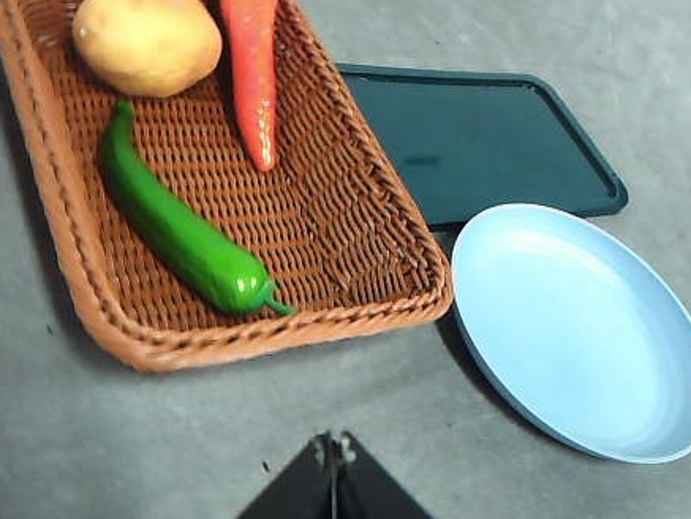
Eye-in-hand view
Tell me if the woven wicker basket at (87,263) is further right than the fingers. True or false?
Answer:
False.
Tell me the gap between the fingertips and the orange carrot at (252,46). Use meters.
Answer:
Approximately 0.38 m.
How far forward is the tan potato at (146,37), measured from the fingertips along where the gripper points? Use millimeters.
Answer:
Approximately 322 mm.
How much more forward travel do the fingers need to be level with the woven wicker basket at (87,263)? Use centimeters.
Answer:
Approximately 19 cm.
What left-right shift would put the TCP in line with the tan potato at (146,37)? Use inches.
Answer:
4 in to the left.
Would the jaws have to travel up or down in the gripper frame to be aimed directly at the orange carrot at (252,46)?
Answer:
Up.
